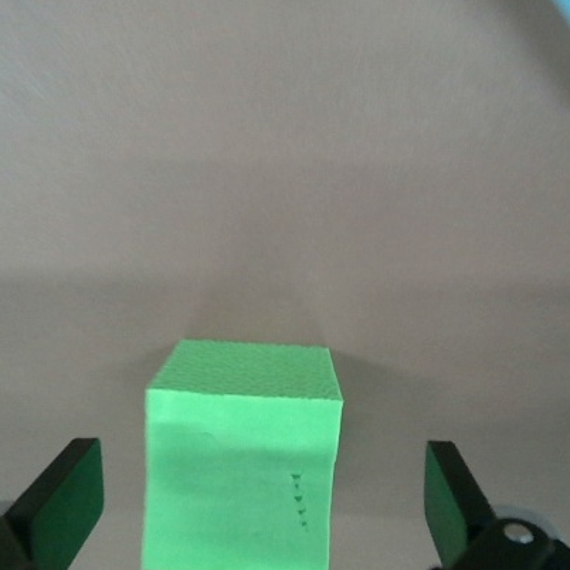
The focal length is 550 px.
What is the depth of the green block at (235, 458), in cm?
17.0
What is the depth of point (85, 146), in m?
0.213
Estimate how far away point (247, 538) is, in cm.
16.9
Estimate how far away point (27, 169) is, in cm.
21.4
